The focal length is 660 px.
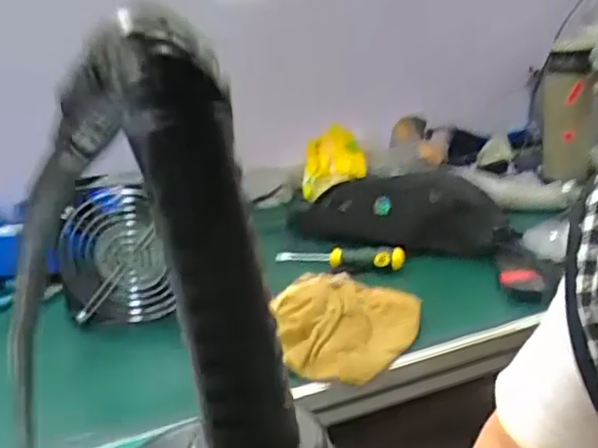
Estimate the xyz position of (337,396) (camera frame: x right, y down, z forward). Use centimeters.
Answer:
(3.3, 14.8, 55.7)

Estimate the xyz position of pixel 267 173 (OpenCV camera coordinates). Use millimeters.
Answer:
(-51, -81, 1080)

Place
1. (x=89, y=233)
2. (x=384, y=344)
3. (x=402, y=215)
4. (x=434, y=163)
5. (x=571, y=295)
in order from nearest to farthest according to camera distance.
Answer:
1. (x=571, y=295)
2. (x=384, y=344)
3. (x=89, y=233)
4. (x=402, y=215)
5. (x=434, y=163)

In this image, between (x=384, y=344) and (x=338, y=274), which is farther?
(x=338, y=274)

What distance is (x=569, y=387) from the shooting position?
27.5cm

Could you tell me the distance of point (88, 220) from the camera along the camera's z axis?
673mm

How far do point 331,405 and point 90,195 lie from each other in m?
0.312

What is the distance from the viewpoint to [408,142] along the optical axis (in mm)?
1095

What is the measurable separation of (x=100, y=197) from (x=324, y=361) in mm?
280

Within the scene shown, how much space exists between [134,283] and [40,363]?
128 millimetres

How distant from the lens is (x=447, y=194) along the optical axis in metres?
0.842

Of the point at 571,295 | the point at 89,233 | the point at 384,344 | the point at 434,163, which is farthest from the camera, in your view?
the point at 434,163

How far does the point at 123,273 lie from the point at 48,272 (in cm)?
21.3

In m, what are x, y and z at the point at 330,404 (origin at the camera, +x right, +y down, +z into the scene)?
(0.027, 0.155, 0.558)

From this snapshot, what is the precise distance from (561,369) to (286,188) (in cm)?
76.5

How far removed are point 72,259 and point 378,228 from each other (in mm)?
346

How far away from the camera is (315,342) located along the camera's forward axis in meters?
0.571

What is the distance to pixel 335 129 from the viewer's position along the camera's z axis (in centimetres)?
102.6

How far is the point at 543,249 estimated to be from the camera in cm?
71.0

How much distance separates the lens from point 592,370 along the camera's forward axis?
266 millimetres

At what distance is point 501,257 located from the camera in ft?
2.369

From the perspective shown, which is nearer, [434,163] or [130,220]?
[130,220]

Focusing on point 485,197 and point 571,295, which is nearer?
point 571,295
